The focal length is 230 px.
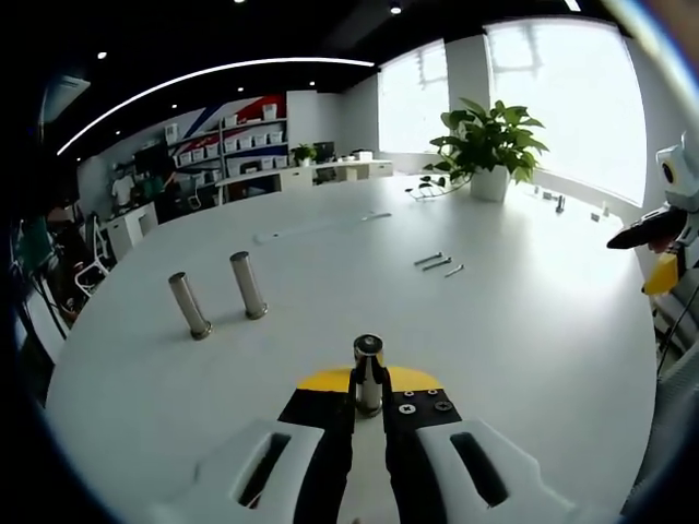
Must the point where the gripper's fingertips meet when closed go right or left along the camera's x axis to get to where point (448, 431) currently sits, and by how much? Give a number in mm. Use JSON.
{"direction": "right", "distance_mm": 21}

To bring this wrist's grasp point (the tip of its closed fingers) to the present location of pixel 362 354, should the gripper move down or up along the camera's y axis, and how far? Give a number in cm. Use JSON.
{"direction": "up", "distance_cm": 1.8}

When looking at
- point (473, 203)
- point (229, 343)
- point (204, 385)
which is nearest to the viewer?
point (204, 385)

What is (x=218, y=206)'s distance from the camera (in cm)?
78.9

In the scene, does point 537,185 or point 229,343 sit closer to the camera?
point 229,343

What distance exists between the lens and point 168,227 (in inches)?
23.69

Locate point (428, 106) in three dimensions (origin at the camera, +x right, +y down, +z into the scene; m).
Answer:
(0.962, -2.413, 2.770)

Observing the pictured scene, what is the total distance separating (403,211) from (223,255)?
0.405 meters

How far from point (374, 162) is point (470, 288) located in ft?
10.703

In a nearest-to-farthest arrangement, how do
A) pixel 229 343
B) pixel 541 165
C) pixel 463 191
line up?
pixel 229 343, pixel 463 191, pixel 541 165

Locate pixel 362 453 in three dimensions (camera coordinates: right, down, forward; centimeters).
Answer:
(-0.1, 10.7, 10.1)

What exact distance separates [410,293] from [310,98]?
613.8cm

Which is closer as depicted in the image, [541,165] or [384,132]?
[541,165]

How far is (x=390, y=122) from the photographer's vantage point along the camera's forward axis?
364.7 centimetres

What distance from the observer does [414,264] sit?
0.983 feet

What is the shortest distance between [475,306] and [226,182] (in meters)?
3.069

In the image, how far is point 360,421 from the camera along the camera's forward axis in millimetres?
121

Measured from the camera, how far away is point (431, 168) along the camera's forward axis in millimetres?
727

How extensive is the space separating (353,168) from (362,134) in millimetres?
1641

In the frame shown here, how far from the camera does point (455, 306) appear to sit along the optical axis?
219mm

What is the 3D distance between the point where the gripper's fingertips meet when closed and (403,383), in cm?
3.3

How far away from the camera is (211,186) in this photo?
3.924m

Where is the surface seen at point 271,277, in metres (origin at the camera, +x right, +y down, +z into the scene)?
(-0.119, 0.014, 0.279)

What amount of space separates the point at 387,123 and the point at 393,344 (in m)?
4.505

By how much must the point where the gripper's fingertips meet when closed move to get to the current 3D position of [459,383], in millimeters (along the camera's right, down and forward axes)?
(64, 25, 25)

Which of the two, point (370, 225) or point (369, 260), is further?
point (370, 225)

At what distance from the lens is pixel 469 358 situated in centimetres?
16.0
